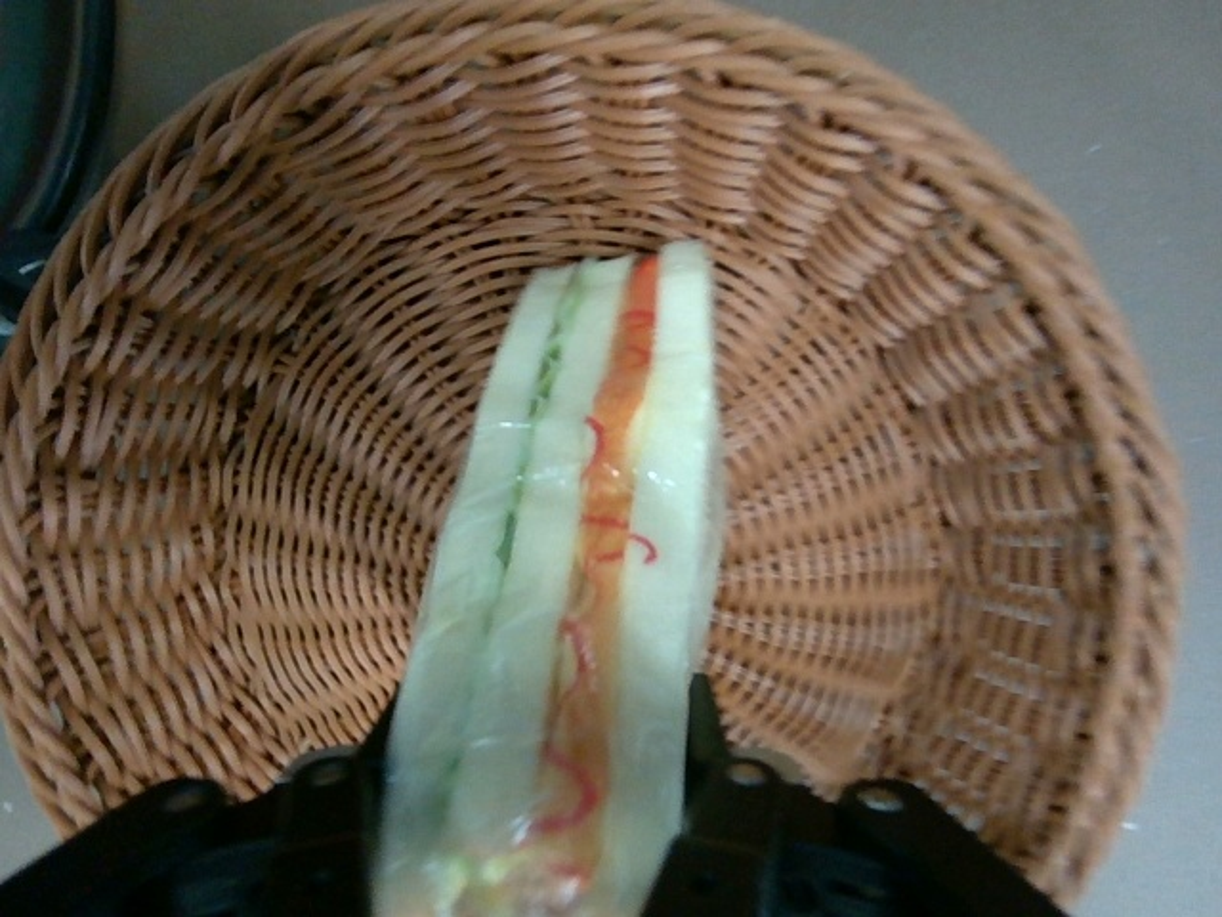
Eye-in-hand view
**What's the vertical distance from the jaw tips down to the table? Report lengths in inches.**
The drop is 2.9 in.

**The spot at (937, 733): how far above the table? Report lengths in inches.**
Its height is 1.0 in.

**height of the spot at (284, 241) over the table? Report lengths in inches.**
Its height is 1.1 in.

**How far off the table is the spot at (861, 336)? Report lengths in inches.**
Its height is 0.7 in.

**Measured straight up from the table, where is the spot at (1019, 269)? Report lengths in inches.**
Its height is 2.2 in.

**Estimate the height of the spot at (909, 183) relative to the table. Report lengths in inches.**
Its height is 2.0 in.

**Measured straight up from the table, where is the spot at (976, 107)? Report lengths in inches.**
It's 0.0 in up.

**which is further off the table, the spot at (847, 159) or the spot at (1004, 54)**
It's the spot at (847, 159).

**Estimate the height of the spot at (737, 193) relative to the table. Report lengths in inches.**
Its height is 1.1 in.

